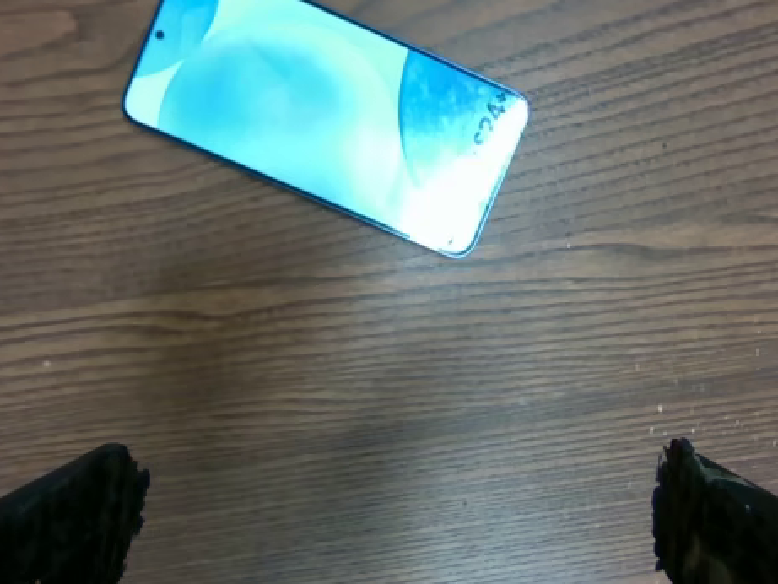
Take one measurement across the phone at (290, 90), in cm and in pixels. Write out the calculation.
True size: about 15.6 cm
Endpoints: (150, 30), (500, 181)
Size in pixels = sqrt((500 - 150)^2 + (181 - 30)^2) = 381 px
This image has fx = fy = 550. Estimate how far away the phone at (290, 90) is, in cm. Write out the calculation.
Distance = focal length * true size / size in pixels = 550 * 15.6 / 381 = 22.5 cm
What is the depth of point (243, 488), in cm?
24.2
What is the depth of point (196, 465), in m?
0.240
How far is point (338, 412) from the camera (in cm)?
24.3
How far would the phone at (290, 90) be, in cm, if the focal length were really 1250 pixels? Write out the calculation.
Distance = focal length * true size / size in pixels = 1250 * 15.6 / 381 = 51.2 cm
